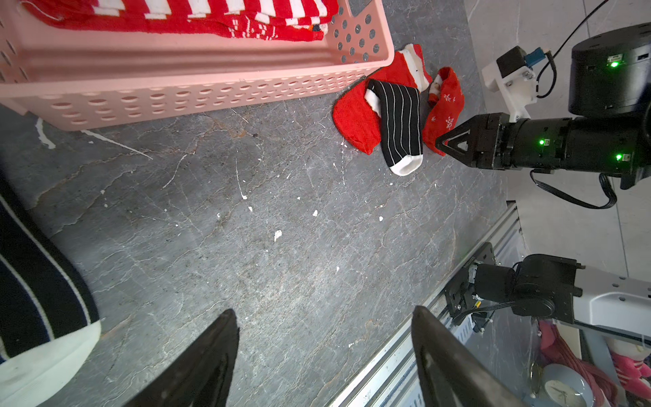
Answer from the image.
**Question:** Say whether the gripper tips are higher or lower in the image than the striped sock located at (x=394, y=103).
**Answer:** lower

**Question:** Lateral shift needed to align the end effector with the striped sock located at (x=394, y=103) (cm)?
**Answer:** right by 10.2 centimetres

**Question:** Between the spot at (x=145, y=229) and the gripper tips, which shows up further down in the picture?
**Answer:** the gripper tips

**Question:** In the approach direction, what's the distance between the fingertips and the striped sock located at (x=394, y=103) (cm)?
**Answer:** 29.0 centimetres

